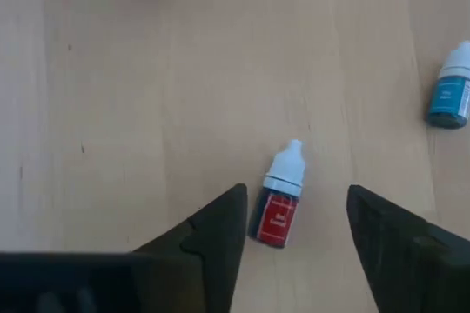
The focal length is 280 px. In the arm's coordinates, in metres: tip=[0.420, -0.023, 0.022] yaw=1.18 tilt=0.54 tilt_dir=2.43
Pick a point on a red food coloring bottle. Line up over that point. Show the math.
Red food coloring bottle: at (280, 206)
Going straight down, the gripper lands at: (285, 203)
Gap right in the picture ≈ -0.003 m
Gap up in the picture ≈ -0.001 m
Picture right, in the arm's axes = (cos(yaw), sin(yaw)) = (cos(1.18), sin(1.18)) = (0.381, 0.925)
Picture up, in the arm's axes = (-sin(yaw), cos(yaw)) = (-0.925, 0.381)
Move = gap right × picture right + gap up × picture up = -0.003 × (0.381, 0.925) + (-0.001) × (-0.925, 0.381) = (0.000, -0.003) m
Goal = tip + move = (0.420, -0.023) + (0.000, -0.003) = (0.420, -0.026) m
Distance to move = √(0.000² + (-0.003)²) = 0.003 m
Lined up before moving (within 0.02 m)? 0.003 < 0.02, so yes
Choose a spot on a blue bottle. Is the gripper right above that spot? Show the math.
Blue bottle: at (451, 85)
Going straight down, the gripper lands at: (285, 203)
Gap right in the picture ≈ 0.089 m
Gap up in the picture ≈ 0.062 m
Picture right, in the arm's axes = (cos(yaw), sin(yaw)) = (cos(1.18), sin(1.18)) = (0.381, 0.925)
Picture up, in the arm's axes = (-sin(yaw), cos(yaw)) = (-0.925, 0.381)
Move = gap right × picture right + gap up × picture up = 0.089 × (0.381, 0.925) + 0.062 × (-0.925, 0.381) = (-0.023, 0.106) m
Goal = tip + move = (0.420, -0.023) + (-0.023, 0.106) = (0.397, 0.083) m
Distance to move = √((-0.023)² + 0.106²) = 0.108 m
Lined up (within 0.02 m)? 0.108 ≥ 0.02, so no
